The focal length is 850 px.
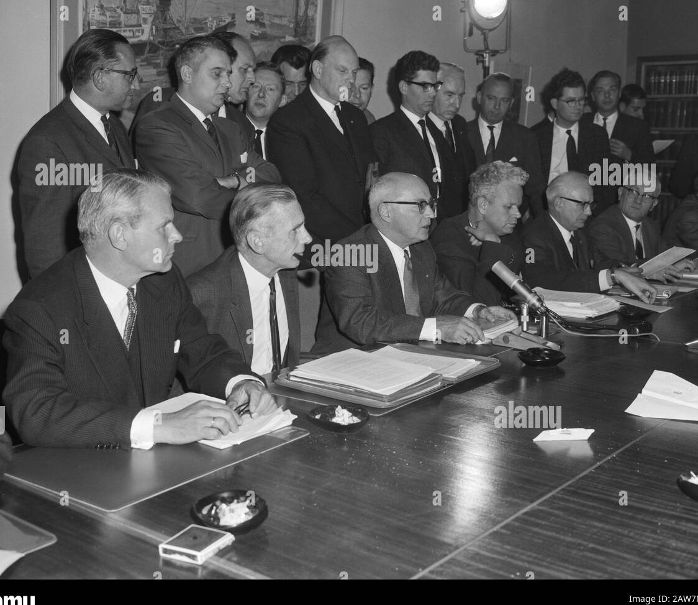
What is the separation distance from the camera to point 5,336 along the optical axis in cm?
216

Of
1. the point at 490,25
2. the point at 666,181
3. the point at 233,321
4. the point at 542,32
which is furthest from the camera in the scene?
the point at 666,181

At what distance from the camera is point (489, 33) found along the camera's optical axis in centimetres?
702

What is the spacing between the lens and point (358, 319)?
126 inches

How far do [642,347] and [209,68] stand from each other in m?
2.12

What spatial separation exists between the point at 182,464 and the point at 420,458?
1.68 ft

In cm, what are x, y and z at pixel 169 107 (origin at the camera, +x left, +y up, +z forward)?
(78, 85, 366)

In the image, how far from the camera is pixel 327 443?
1957 mm

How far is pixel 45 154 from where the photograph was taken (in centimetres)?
326

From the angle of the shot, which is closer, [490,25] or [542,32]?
[490,25]

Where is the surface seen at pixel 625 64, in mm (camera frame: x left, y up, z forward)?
(-3088, 2655, 9432)

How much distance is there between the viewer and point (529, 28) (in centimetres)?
764

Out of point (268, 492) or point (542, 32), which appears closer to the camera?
point (268, 492)

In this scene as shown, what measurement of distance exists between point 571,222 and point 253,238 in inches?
90.0

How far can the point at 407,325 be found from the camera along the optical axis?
309cm

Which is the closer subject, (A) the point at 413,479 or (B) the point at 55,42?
(A) the point at 413,479

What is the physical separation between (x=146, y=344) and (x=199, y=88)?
64.5 inches

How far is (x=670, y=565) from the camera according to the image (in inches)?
55.7

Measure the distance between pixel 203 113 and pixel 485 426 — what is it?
220 cm

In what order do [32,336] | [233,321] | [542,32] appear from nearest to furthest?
[32,336] → [233,321] → [542,32]

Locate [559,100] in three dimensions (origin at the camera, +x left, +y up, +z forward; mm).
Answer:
(-1511, 1447, 6061)

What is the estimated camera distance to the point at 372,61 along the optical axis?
5971 mm

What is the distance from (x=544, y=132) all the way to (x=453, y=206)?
5.29ft
